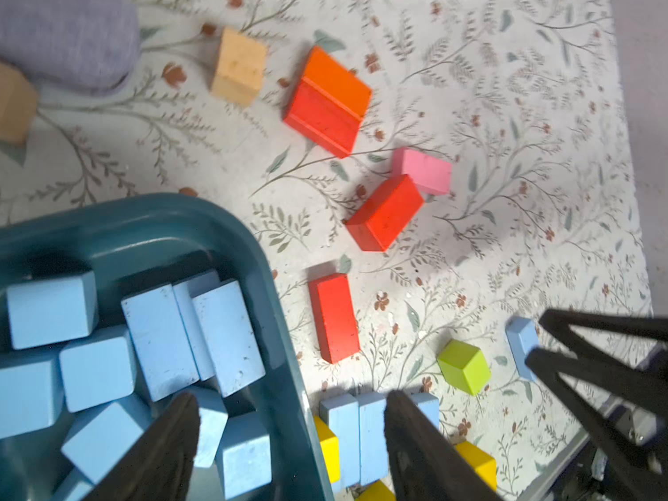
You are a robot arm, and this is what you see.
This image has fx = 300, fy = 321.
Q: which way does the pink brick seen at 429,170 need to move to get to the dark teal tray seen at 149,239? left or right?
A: Left
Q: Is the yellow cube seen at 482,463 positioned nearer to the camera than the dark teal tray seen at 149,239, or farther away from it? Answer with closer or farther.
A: Farther
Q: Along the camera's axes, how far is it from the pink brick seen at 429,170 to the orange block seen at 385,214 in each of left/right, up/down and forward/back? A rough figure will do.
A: Left by 2 in; down by 2 in; back by 1 in
